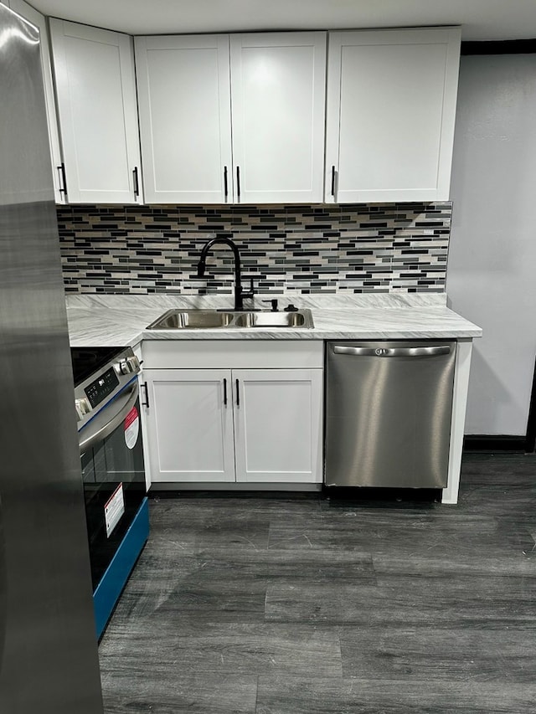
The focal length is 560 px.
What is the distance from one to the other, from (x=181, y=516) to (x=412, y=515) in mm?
1099

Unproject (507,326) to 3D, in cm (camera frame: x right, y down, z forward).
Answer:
(136, -17, 315)

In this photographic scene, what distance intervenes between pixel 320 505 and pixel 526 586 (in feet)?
3.14

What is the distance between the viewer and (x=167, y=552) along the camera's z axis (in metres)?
2.35

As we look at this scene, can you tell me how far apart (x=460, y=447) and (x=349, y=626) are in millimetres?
1072

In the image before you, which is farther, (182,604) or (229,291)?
(229,291)

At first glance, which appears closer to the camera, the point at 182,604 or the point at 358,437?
the point at 182,604

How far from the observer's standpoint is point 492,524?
2549mm

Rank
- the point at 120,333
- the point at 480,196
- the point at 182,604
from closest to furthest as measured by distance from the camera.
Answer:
the point at 182,604, the point at 120,333, the point at 480,196

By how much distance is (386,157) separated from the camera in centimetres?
265

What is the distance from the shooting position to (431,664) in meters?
1.76

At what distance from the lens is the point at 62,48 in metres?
2.43

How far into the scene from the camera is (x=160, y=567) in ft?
7.37

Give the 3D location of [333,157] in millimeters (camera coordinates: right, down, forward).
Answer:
(314, -952, 2652)

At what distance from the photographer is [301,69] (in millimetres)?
2570

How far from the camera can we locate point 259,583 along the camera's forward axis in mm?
2158

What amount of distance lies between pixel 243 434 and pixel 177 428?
0.32m

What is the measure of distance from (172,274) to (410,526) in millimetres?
1817

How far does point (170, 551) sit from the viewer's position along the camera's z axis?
236cm

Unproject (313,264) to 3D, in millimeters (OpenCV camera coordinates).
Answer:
(254, -512, 3086)

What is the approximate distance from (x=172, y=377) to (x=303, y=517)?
0.91 metres

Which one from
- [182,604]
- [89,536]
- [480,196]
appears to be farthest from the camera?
[480,196]

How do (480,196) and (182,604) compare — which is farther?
(480,196)
